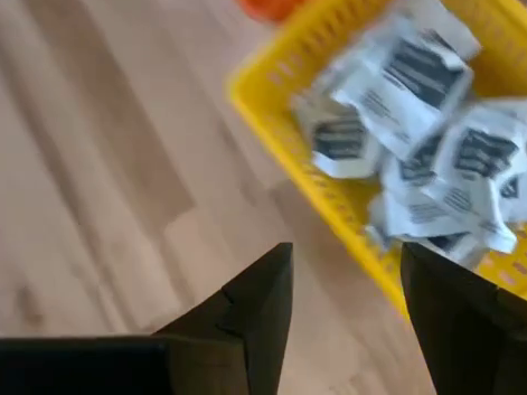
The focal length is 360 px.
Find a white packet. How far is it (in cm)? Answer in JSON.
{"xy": [481, 158], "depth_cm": 15.4}
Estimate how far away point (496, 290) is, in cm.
7.2
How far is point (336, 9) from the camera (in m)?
0.166
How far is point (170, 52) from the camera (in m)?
0.237
